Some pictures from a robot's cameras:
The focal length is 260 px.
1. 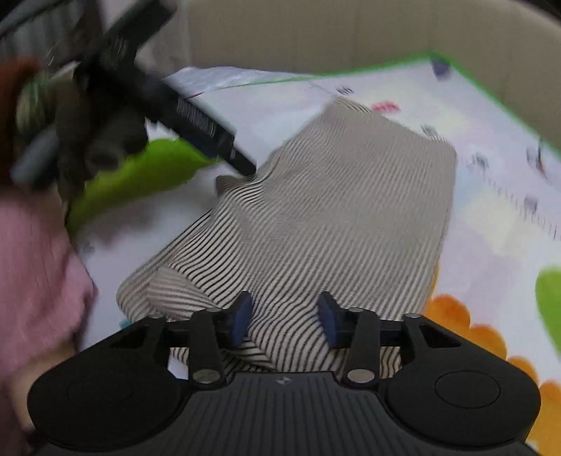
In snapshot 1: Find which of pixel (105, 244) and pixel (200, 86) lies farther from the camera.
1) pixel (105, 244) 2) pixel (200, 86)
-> 2
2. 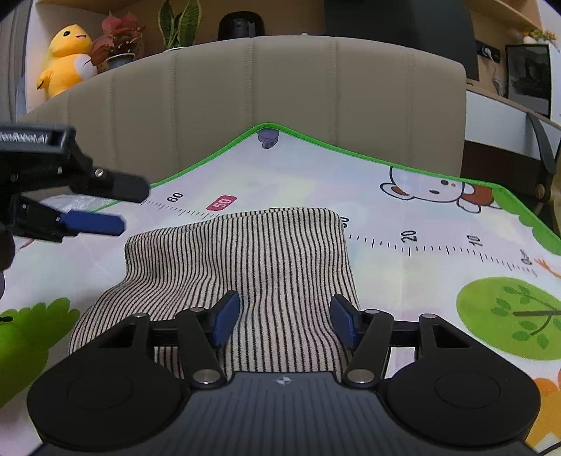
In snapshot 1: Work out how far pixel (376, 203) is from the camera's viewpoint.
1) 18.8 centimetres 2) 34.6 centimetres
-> 1
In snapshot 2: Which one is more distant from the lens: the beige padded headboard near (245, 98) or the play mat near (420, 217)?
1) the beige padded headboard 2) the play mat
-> 1
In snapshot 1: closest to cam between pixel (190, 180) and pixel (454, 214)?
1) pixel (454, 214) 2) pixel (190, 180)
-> 1
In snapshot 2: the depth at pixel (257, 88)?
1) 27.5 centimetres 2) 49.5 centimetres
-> 2
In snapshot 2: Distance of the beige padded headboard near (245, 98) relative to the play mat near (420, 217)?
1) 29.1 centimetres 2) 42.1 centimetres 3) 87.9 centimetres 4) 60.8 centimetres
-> 2
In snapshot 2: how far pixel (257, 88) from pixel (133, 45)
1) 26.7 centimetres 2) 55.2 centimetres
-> 2
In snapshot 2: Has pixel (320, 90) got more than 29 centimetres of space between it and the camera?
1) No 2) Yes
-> 2
